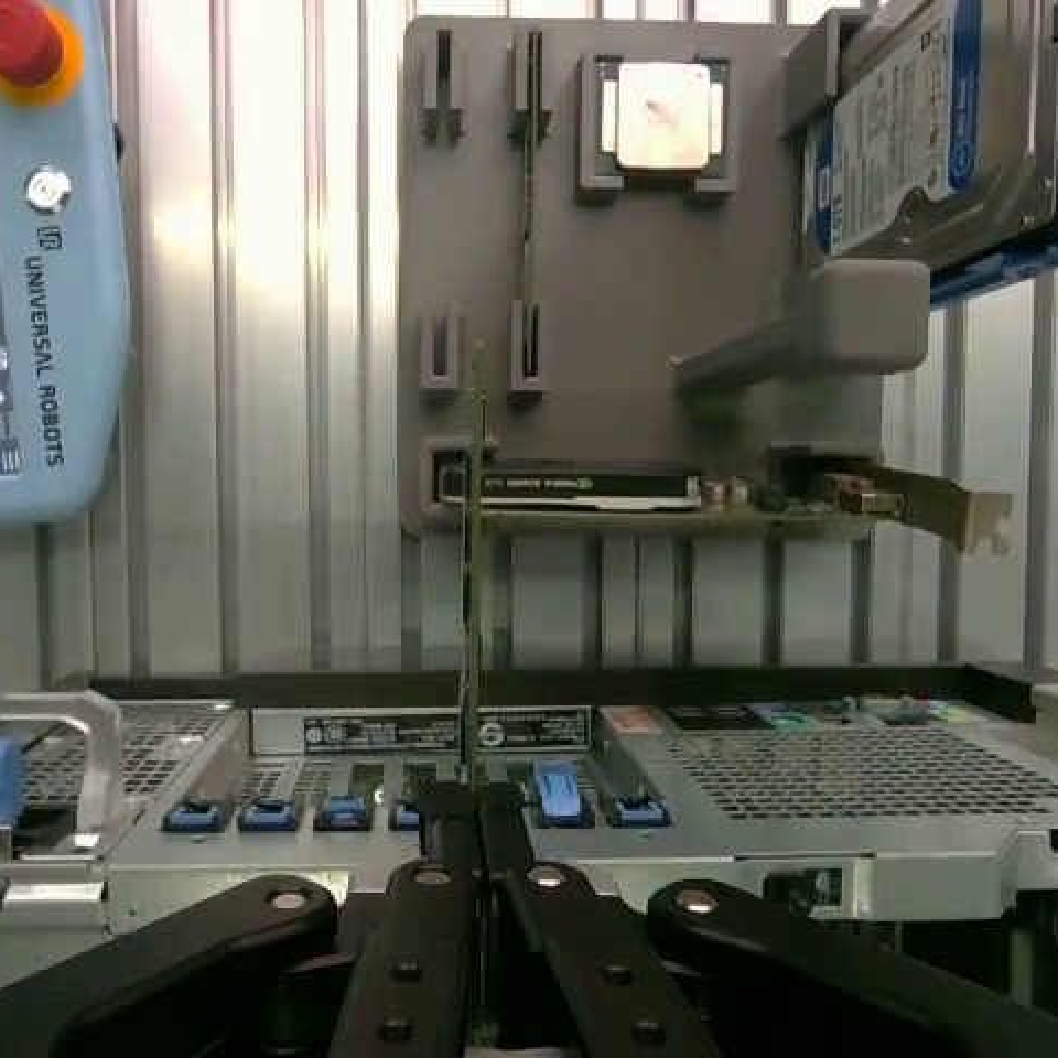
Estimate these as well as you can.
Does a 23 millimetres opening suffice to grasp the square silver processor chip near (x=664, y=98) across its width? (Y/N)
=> N
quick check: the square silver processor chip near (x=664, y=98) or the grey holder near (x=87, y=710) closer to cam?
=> grey holder
